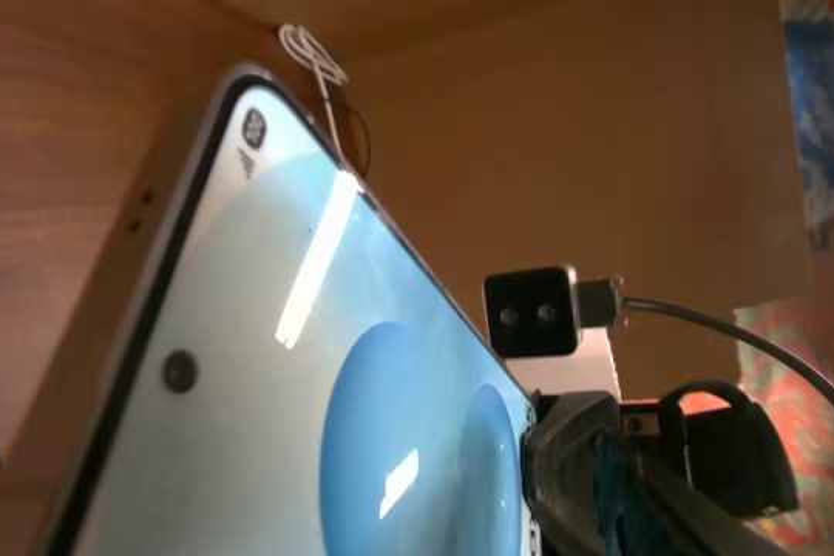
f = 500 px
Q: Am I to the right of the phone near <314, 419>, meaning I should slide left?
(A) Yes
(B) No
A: (A) Yes
